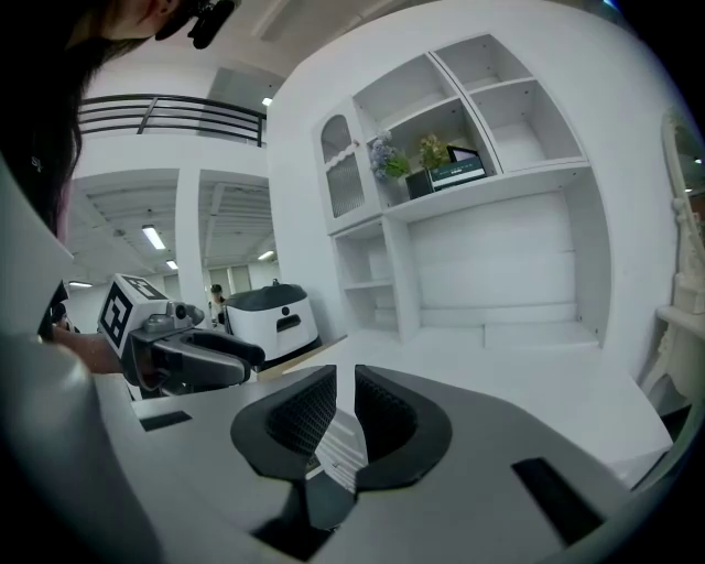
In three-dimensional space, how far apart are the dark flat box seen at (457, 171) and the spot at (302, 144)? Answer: About 1414 millimetres.
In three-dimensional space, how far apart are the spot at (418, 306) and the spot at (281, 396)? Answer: About 775 millimetres.
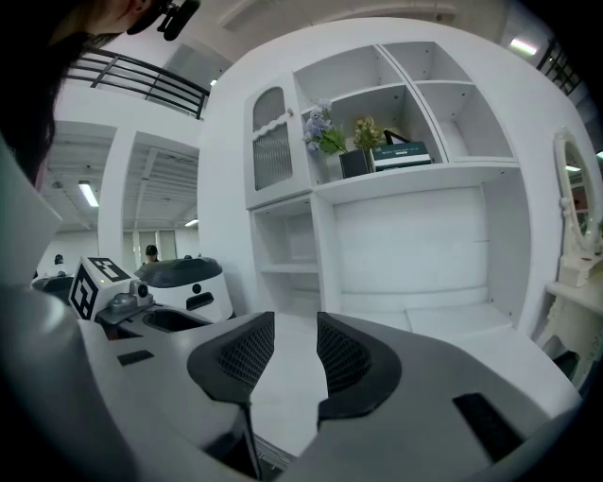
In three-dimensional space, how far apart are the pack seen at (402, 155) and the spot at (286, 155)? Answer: About 369 millimetres.
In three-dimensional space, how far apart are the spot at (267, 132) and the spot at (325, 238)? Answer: About 495 millimetres.
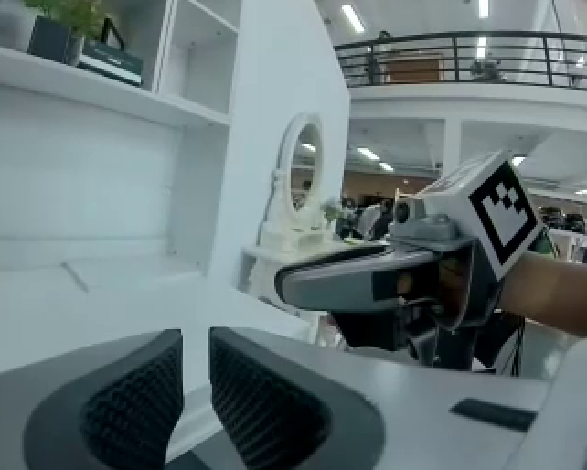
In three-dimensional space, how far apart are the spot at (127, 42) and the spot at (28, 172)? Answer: About 498 millimetres.
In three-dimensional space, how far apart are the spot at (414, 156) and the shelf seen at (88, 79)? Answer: About 6349 millimetres.
